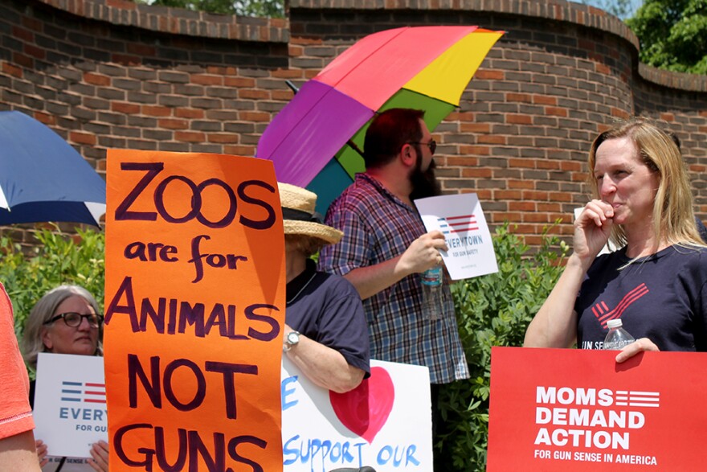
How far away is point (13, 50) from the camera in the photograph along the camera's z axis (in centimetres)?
679

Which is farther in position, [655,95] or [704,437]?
[655,95]

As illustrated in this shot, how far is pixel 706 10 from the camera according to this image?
60.9 ft

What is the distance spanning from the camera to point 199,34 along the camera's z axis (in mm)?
7586

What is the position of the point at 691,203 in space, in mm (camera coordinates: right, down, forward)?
(1007, -98, 2801)

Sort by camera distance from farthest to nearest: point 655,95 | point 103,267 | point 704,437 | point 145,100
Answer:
point 655,95, point 145,100, point 103,267, point 704,437

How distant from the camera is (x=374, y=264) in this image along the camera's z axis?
3.84 m

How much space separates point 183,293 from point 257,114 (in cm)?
515

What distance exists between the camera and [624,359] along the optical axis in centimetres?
255

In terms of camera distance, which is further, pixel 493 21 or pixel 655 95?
pixel 655 95

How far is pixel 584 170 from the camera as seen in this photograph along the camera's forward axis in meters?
8.34

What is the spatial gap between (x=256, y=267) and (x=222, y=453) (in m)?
0.53

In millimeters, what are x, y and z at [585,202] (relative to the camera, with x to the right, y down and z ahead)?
(2100, -306, 8516)

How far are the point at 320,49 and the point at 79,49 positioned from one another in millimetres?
1934

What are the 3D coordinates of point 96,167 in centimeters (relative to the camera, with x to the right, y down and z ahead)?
(-199, -53, 729)

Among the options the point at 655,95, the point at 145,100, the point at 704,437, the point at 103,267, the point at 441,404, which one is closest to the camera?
the point at 704,437

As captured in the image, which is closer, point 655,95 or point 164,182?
point 164,182

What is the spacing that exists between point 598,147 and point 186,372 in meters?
1.41

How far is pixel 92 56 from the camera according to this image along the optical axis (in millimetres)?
7309

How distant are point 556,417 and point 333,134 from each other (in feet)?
5.51

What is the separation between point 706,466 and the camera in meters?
2.47

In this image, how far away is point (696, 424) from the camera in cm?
250

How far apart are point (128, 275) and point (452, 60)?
8.15ft
